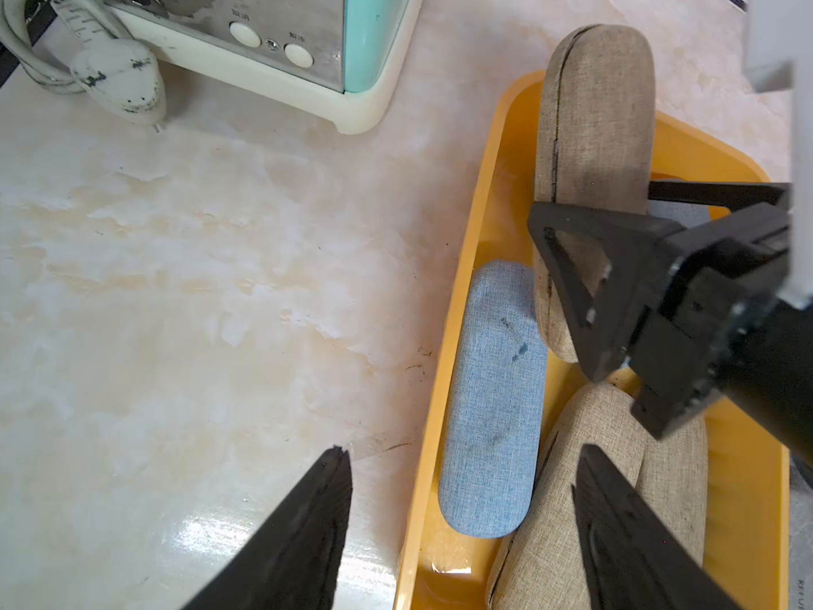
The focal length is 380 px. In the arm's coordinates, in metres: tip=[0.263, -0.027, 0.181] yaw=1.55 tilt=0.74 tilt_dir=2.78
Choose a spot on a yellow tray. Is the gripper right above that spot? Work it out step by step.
Yellow tray: at (447, 560)
Where the gripper would land: (382, 396)
Gap right in the image ≈ 0.044 m
Gap up in the image ≈ -0.094 m
Image right, in the arm's axes = (cos(yaw), sin(yaw)) = (cos(1.55), sin(1.55)) = (0.021, 1.000)
Image up, in the arm's axes = (-sin(yaw), cos(yaw)) = (-1.000, 0.021)
Move = gap right × image right + gap up × image up = 0.044 × (0.021, 1.000) + (-0.094) × (-1.000, 0.021) = (0.095, 0.042) m
New position = tip + move = (0.263, -0.027) + (0.095, 0.042) = (0.358, 0.015) m
Distance to move = √(0.095² + 0.042²) = 0.104 m
Lined up (within 0.02 m)? 0.104 ≥ 0.02, so no
